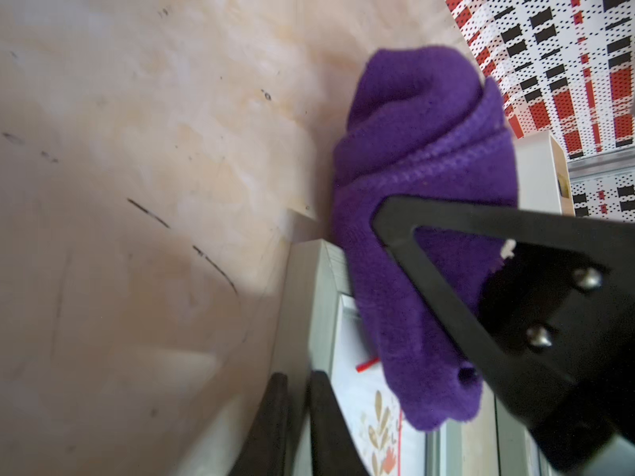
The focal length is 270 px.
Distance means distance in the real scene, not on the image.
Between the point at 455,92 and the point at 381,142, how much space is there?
0.104ft

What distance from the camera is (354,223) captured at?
11.4 cm

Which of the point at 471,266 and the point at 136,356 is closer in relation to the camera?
the point at 136,356

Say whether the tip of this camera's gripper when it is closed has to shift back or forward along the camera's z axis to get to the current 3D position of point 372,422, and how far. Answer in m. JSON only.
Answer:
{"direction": "forward", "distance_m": 0.042}

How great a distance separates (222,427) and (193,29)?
0.14 metres

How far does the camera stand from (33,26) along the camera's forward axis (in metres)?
0.06

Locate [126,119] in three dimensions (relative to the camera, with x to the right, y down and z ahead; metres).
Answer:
(-0.059, -0.034, 0.076)

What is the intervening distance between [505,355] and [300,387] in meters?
0.07

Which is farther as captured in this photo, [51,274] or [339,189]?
[339,189]

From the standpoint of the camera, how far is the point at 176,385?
0.08m

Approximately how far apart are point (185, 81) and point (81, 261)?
6.6 centimetres

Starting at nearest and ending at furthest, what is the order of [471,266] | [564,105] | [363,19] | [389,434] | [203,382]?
[203,382], [471,266], [389,434], [363,19], [564,105]

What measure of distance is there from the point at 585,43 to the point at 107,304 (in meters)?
0.66

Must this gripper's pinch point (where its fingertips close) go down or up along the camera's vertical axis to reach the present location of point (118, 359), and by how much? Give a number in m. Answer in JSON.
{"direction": "up", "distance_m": 0.018}

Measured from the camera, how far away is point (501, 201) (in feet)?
0.36

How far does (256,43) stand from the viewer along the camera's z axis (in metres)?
0.12

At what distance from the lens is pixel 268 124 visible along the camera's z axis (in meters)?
0.12

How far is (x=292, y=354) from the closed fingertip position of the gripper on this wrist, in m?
0.01

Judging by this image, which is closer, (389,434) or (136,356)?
(136,356)

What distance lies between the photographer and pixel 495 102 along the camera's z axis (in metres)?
0.11

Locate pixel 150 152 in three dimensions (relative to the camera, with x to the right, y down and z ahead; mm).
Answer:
(-54, -26, 80)

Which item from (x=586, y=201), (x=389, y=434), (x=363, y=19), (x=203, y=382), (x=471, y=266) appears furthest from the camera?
(x=586, y=201)

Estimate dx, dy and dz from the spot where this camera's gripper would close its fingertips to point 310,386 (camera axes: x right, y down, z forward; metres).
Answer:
(0.007, -0.005, -0.010)

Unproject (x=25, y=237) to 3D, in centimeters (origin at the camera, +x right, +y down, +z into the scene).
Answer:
(-7.1, 0.0, 5.8)

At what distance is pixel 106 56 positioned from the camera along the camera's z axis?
0.241 ft

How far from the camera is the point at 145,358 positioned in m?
0.07

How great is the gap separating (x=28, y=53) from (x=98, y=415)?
0.09 meters
